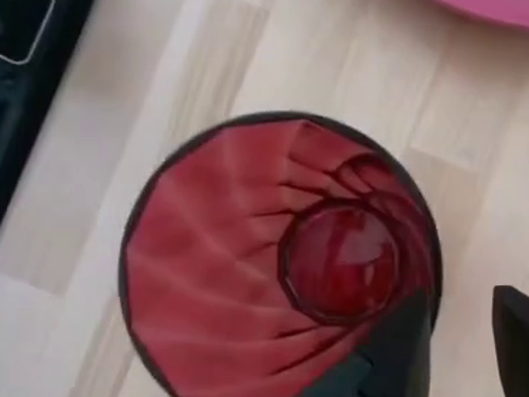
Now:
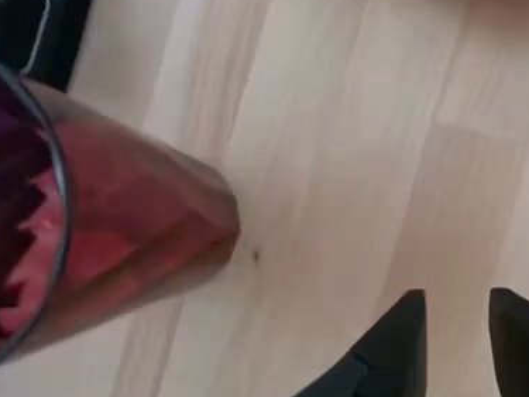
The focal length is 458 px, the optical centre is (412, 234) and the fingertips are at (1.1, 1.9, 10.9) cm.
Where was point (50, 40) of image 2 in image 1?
[51, 35]
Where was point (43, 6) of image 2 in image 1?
[48, 2]
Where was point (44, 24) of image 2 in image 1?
[47, 20]
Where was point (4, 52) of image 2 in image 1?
[6, 46]
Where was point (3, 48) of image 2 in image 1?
[5, 40]
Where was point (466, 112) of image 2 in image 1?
[437, 141]
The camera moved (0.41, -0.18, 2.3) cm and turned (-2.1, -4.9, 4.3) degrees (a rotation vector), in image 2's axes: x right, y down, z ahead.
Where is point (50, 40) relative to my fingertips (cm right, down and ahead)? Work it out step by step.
Same point in image 1: (51, 35)
Lens distortion: small
With the camera's turn undone = (51, 35) rotated by (2.1, 4.9, -4.3) degrees = (92, 53)
Parallax in x = 92 - 50 = 42 px
Pixels from centre = 92 - 412 = -320 px
Depth = (focal length * move right - pixels from centre * move ahead) / parallax = (458 * 0.41 - (-320) * 2.3) / 42 = (187.78 - (-736)) / 42 = 923.78 / 42 = 22.0 cm
Right of the camera: about -17.6 cm
Down from the camera: about -9.4 cm
From the fingertips = (right, down, depth) - fingertips = (-17.6, -9.4, 22.0) - (1.1, 1.9, 10.9) = (-18.7, -11.3, 11.1) cm
Between the fingers? no
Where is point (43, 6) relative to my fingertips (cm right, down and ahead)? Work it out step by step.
Same point in image 1: (48, 2)
Lens distortion: small
With the camera's turn undone = (48, 2) rotated by (2.1, 4.9, -4.3) degrees = (87, 21)
Parallax in x = 87 - 43 = 44 px
Pixels from centre = 87 - 412 = -325 px
Depth = (focal length * move right - pixels from centre * move ahead) / parallax = (458 * 0.41 - (-325) * 2.3) / 44 = (187.78 - (-747.5)) / 44 = 935.28 / 44 = 21.3 cm
Right of the camera: about -17.4 cm
Down from the camera: about -10.8 cm
From the fingertips = (right, down, depth) - fingertips = (-17.4, -10.8, 21.3) - (1.1, 1.9, 10.9) = (-18.5, -12.7, 10.4) cm
Between the fingers? no
